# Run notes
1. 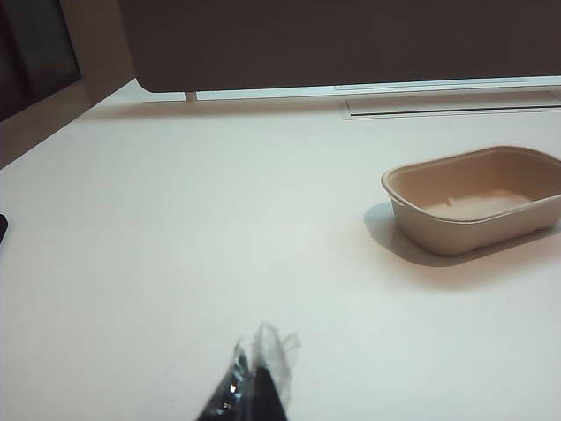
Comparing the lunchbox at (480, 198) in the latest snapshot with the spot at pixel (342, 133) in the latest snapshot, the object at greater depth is the spot at pixel (342, 133) in the latest snapshot.
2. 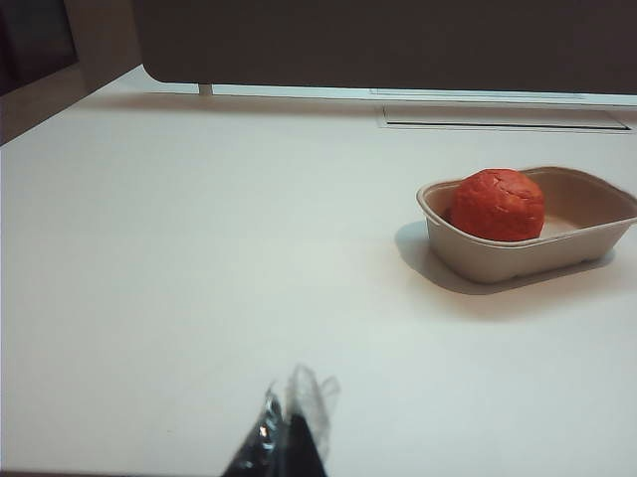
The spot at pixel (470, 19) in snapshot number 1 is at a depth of 72.0cm.
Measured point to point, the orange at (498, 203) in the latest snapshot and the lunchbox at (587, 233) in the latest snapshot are 7.0cm apart.
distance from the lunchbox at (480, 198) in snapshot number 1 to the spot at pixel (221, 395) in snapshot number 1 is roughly 33.6cm
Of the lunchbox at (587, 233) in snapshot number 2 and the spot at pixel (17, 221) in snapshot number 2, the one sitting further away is the spot at pixel (17, 221) in snapshot number 2.
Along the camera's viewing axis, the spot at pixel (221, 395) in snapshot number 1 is 25.3cm out.
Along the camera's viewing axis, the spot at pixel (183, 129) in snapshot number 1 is 69.9cm out.
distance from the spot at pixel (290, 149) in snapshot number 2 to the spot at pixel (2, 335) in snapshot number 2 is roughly 39.3cm
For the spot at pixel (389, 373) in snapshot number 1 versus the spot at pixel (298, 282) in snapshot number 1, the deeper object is the spot at pixel (298, 282) in snapshot number 1.
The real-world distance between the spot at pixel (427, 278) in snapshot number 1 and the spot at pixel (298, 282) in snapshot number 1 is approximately 10.8cm.
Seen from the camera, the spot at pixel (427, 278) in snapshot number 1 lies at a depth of 33.3cm.
